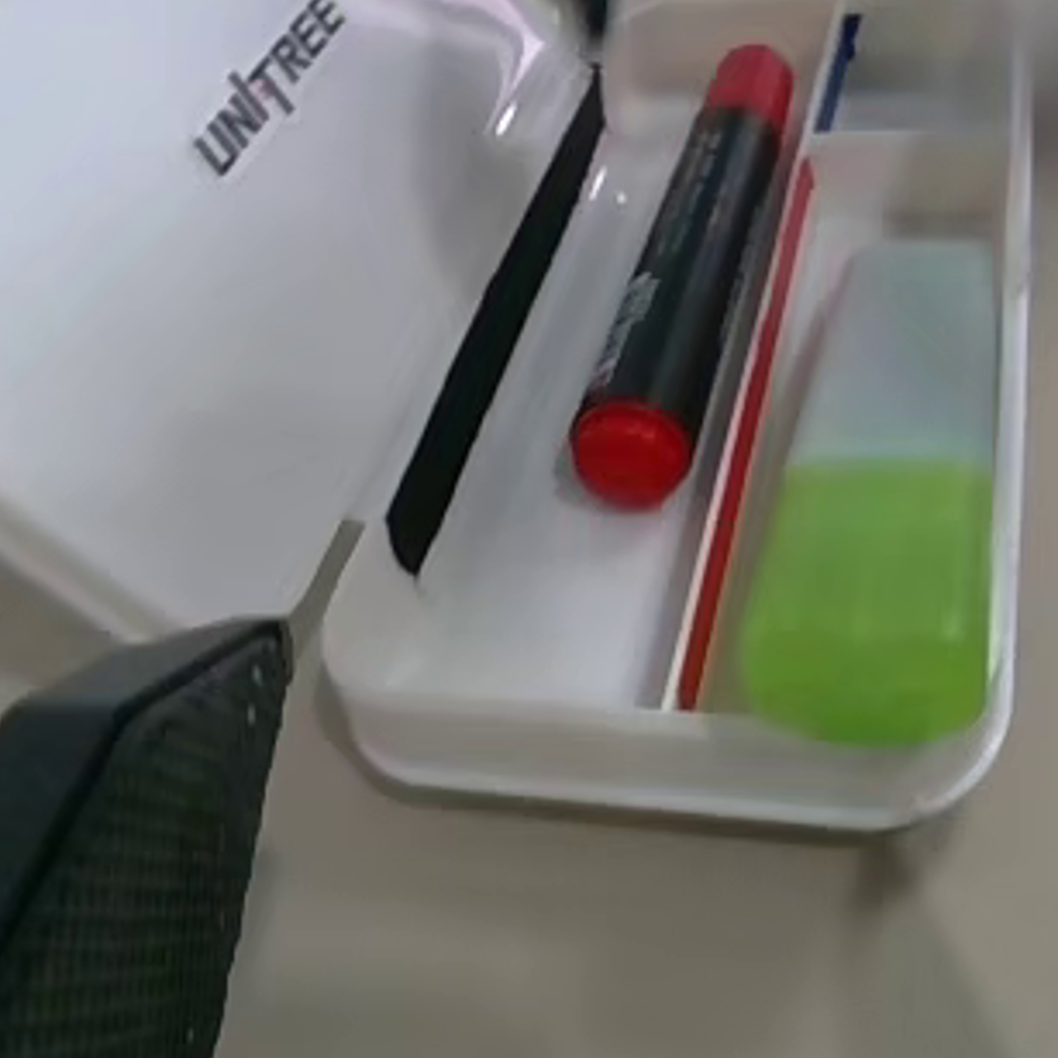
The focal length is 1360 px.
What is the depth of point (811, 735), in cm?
14.8
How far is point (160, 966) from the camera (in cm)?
7.7
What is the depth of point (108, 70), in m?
0.173
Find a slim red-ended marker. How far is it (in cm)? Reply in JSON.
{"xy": [642, 404], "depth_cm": 18.4}
